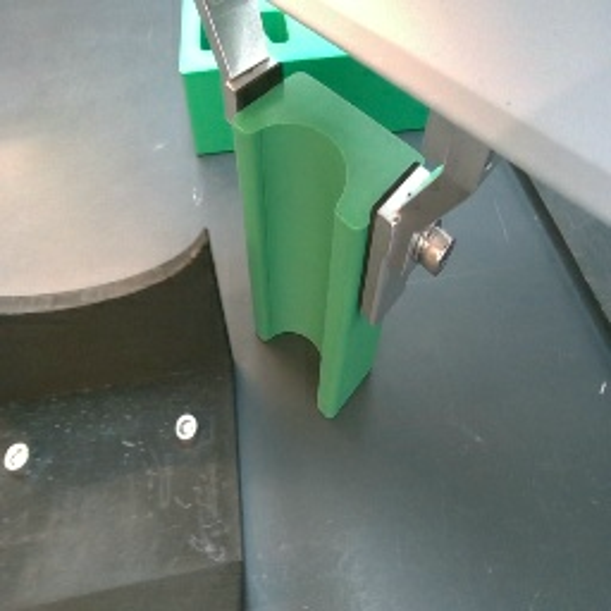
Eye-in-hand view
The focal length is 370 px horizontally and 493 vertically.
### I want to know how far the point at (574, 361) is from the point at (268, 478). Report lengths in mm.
172 mm

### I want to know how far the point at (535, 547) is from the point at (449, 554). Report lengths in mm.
38 mm

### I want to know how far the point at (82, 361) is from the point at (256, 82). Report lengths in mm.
122 mm

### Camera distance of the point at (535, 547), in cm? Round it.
16 cm

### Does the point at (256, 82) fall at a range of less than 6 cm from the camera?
no

